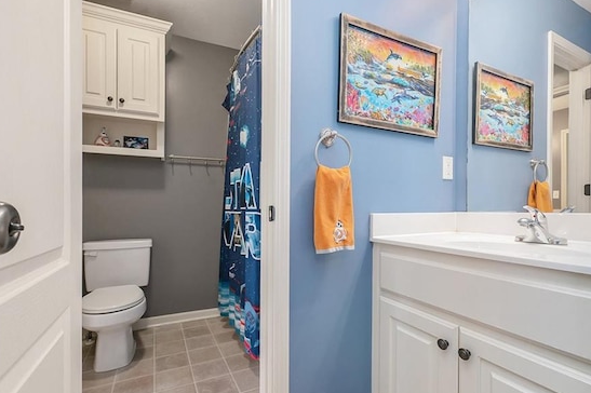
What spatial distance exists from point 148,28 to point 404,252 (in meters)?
2.27

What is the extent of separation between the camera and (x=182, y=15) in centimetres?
206

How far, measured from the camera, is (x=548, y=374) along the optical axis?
29.2 inches

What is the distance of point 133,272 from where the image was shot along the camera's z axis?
1978 millimetres

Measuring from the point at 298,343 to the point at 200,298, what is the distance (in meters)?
1.57

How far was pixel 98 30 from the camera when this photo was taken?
1840 mm

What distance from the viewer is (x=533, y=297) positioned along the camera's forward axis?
772mm

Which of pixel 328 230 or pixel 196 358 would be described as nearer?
pixel 328 230

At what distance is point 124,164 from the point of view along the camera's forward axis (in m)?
2.09

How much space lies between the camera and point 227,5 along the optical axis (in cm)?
199

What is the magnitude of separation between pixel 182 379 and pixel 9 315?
1510 millimetres

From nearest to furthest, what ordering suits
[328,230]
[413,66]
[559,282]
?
1. [559,282]
2. [328,230]
3. [413,66]

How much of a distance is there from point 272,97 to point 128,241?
5.42ft

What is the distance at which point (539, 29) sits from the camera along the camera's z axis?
1.30 m

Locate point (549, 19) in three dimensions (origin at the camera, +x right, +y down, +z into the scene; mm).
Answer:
(1100, -769, 1277)

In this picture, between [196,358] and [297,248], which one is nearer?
[297,248]

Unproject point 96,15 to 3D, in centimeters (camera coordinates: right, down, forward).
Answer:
(-136, -124, 183)

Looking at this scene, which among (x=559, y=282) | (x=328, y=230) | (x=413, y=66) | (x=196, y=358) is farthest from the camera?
(x=196, y=358)

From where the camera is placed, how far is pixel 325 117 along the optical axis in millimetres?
1146

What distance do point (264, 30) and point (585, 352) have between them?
1369 millimetres

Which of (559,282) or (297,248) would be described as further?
(297,248)

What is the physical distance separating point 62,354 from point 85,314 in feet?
4.00

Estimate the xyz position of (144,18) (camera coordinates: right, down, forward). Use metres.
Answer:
(-1.10, -1.28, 1.95)
